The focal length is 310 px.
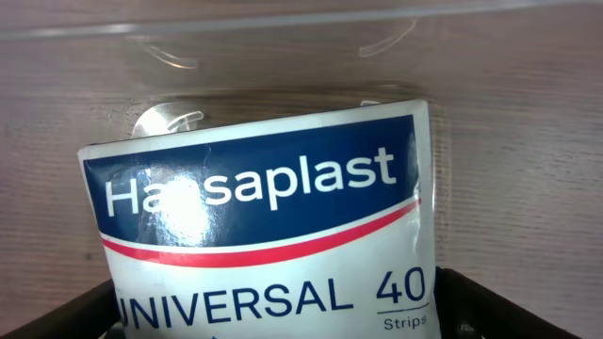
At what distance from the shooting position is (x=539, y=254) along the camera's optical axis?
119 millimetres

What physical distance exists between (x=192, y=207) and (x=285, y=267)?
0.023 meters

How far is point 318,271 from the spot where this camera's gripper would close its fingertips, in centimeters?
3.3

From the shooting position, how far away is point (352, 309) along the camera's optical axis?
0.066 m

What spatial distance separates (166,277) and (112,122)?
0.229 feet

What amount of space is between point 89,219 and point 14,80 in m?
0.055

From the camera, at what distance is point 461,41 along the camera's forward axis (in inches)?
4.20

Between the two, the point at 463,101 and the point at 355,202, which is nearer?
the point at 355,202

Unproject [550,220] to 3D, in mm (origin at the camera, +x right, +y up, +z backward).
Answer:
(97, -20, -117)

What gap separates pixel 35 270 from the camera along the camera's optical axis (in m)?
0.115

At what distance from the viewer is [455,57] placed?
0.107m

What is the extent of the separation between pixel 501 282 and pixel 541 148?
0.177ft

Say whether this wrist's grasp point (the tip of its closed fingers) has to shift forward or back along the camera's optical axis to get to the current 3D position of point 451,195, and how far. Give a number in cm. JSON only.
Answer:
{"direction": "forward", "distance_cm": 2.0}

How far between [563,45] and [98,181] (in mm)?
151

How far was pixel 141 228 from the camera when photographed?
0.064 metres

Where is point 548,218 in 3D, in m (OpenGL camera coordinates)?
(0.096, -0.020, -0.117)

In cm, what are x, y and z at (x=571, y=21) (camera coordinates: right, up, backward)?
(9.6, 5.2, -10.7)

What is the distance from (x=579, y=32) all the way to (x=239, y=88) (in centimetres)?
12.1

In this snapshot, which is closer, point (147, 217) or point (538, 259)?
point (147, 217)

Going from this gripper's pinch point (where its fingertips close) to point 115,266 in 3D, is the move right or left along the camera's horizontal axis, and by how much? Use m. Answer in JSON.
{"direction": "left", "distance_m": 0.040}

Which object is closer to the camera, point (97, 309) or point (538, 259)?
point (97, 309)

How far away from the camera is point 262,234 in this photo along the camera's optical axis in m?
0.064

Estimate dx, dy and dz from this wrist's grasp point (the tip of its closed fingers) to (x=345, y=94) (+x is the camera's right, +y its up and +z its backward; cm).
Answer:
(1.7, 6.1, -1.4)

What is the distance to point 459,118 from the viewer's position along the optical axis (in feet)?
0.362

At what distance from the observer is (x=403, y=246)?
0.216ft
